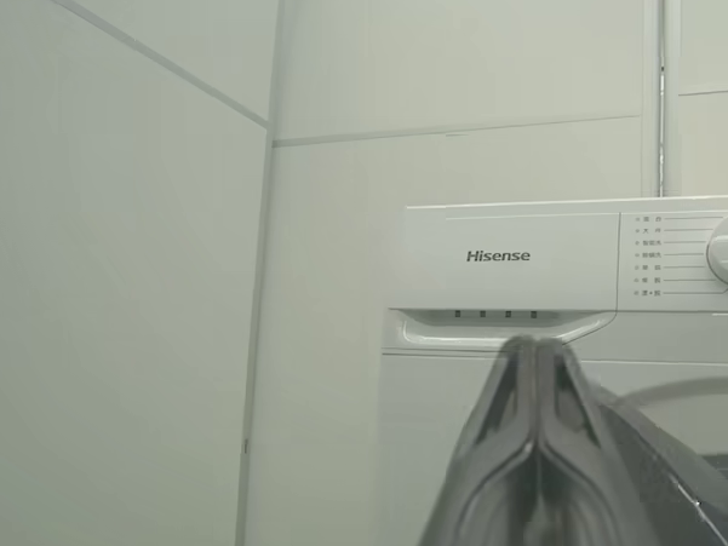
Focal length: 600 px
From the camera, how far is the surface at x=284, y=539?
I'd say 104.8 centimeters.

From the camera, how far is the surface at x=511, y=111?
I'd say 84.4 centimeters.

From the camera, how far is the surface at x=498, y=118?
I'd say 85.3 centimeters.

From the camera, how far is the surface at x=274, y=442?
I'd say 104.9 centimeters.

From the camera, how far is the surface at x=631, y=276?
I'd say 34.3 centimeters.

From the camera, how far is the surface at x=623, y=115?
I'd say 77.3 centimeters.

